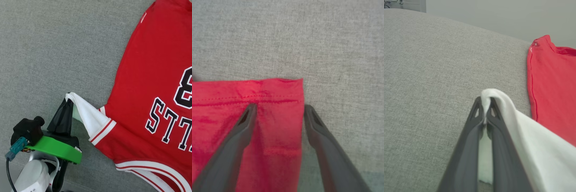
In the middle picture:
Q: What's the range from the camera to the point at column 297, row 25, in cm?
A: 12.4 cm
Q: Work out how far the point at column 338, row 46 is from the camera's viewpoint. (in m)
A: 0.121 m
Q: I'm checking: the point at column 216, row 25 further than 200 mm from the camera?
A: no
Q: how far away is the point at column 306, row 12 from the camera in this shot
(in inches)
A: 4.9 in
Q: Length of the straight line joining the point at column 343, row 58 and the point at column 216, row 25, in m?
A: 0.128 m
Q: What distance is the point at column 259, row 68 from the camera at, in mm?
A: 120 mm
